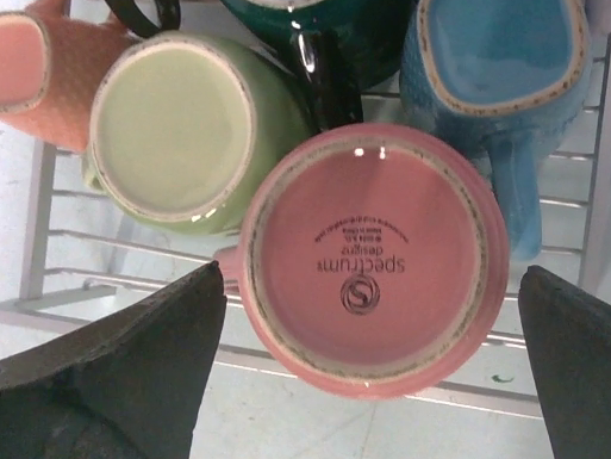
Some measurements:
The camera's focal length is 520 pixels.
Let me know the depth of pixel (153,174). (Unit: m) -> approximately 0.210 metres
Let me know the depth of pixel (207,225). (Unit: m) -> approximately 0.211 metres
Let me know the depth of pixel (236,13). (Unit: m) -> approximately 0.205 metres
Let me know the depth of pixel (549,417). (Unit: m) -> approximately 0.117 metres
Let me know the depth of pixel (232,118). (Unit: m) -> approximately 0.199 metres
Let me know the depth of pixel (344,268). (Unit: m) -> approximately 0.160 metres
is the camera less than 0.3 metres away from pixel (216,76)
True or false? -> true
